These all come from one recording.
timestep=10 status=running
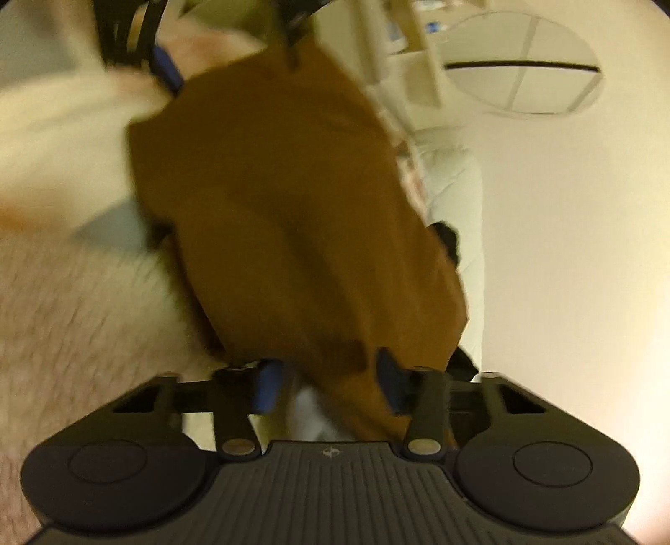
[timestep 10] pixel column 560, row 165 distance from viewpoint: 25 inches
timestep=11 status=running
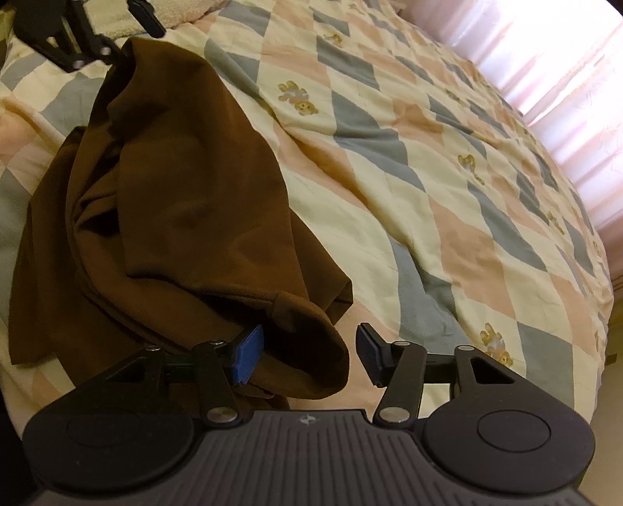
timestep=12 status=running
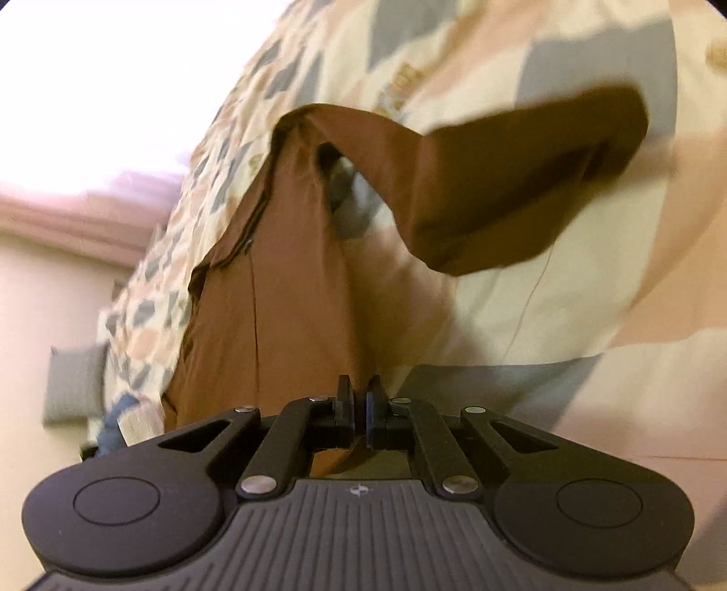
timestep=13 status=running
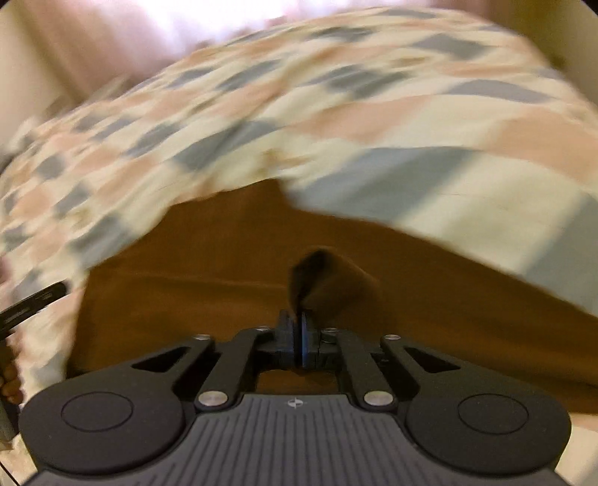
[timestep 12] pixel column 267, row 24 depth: 45 inches
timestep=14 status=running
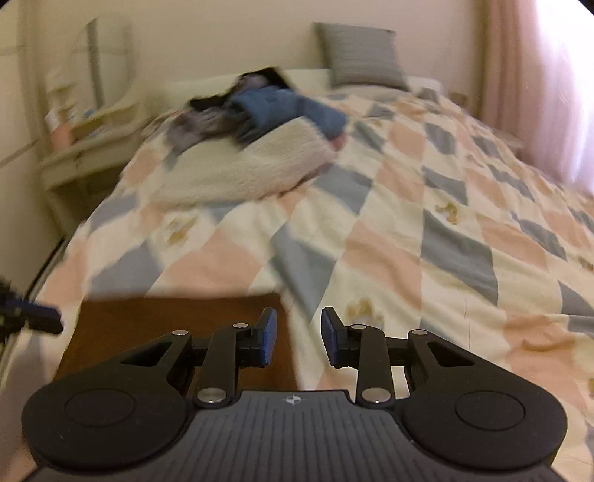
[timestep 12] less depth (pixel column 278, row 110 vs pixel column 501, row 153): Pixel column 501, row 153
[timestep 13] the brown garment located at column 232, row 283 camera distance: 11 inches
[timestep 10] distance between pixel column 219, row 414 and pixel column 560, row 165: 37 inches
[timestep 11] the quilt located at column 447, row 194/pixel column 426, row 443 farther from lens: The quilt located at column 447, row 194
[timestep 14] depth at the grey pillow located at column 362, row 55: 40 inches
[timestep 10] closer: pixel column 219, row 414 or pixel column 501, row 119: Pixel column 219, row 414
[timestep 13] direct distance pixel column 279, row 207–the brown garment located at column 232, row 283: 4 inches
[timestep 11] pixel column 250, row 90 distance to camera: 14 inches
